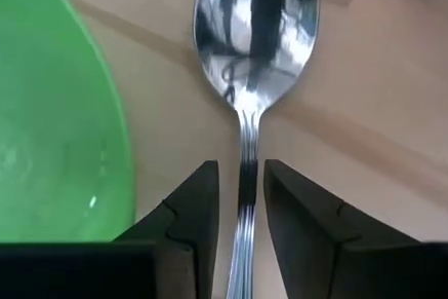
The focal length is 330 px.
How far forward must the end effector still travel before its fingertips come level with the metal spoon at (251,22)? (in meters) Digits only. 0.013
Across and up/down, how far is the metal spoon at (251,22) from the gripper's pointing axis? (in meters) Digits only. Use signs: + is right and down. [0.001, -0.048]
